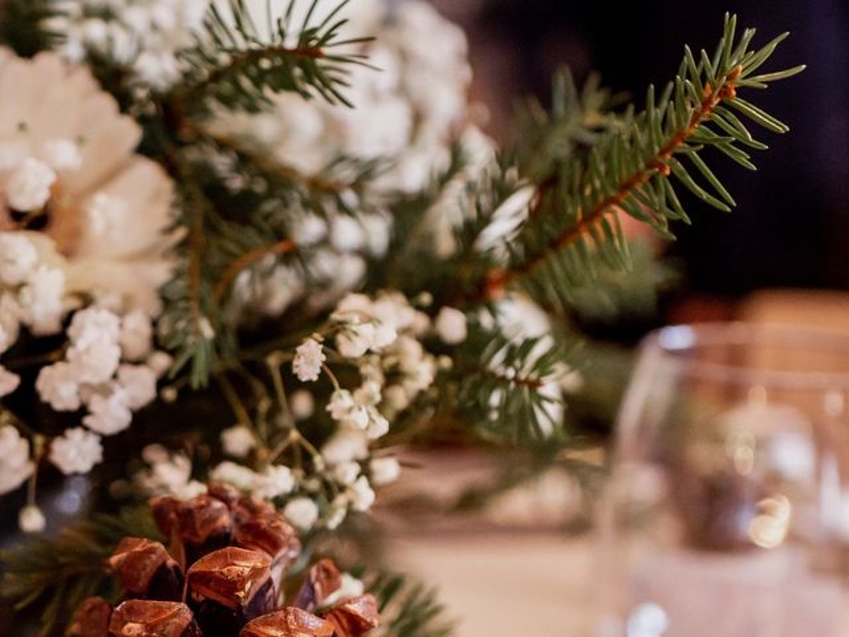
please estimate depth for the fir sprig at (x=641, y=170)
[cm] Tell me briefly. -> 27.0 cm, roughly.
Which is the closer of the two, the spot at (x=821, y=490) or the reddish-brown branch at (x=621, y=191)? Tell me briefly. -> The reddish-brown branch at (x=621, y=191) is closest.
Out of the spot at (x=844, y=412) and the spot at (x=117, y=163), which one is the farther away? Tell me briefly. -> Probably the spot at (x=844, y=412).
Quick one: depth of the spot at (x=65, y=24), in cm? Tell me briefly. -> About 33.7 cm.
Distance from the fir sprig at (x=641, y=170) to the reddish-brown branch at (x=621, y=191), in cm? Tell me briefly. -> My estimate is 0.8 cm.
